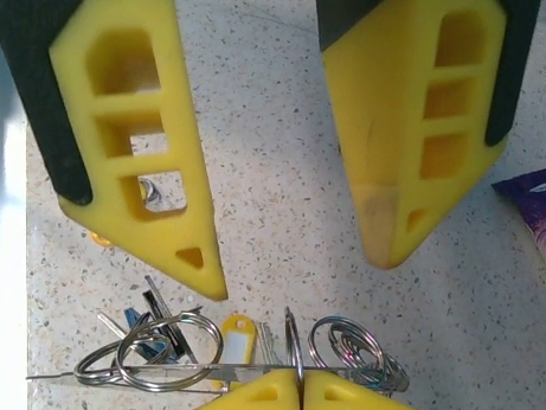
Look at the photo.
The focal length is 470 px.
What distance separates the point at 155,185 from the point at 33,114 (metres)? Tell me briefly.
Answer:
Looks like 0.249 meters.
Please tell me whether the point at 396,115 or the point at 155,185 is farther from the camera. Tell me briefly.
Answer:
I think the point at 155,185.
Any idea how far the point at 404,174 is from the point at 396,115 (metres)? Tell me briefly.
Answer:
0.012 meters
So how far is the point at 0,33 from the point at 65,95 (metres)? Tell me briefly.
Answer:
Close to 0.012 meters.
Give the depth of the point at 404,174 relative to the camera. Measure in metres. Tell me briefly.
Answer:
Looks like 0.095 meters.
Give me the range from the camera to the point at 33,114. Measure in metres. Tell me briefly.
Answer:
0.076 meters, roughly.
